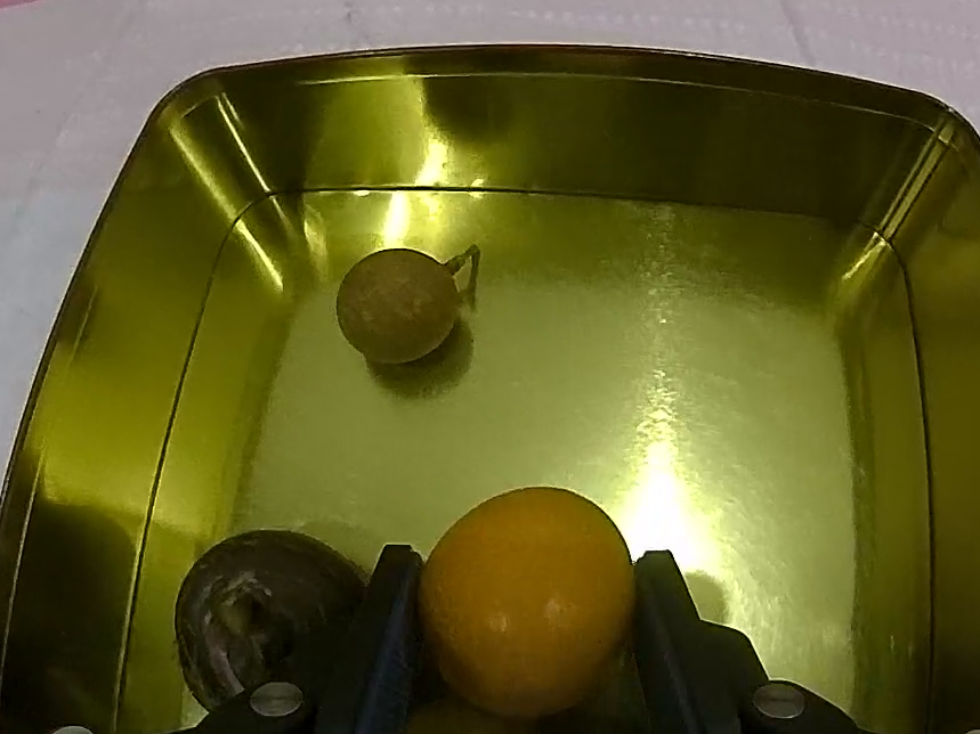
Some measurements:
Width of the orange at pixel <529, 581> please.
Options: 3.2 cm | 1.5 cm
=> 3.2 cm
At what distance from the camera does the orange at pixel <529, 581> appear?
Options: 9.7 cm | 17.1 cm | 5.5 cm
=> 9.7 cm
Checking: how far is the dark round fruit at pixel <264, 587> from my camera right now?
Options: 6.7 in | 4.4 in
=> 4.4 in
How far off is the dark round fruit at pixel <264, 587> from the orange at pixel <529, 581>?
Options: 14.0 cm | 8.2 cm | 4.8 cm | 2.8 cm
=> 4.8 cm
